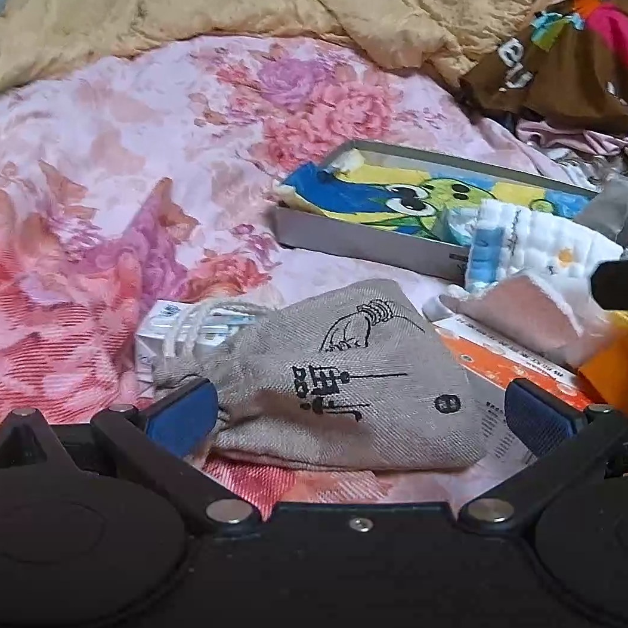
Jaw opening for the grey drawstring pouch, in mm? 73 millimetres.
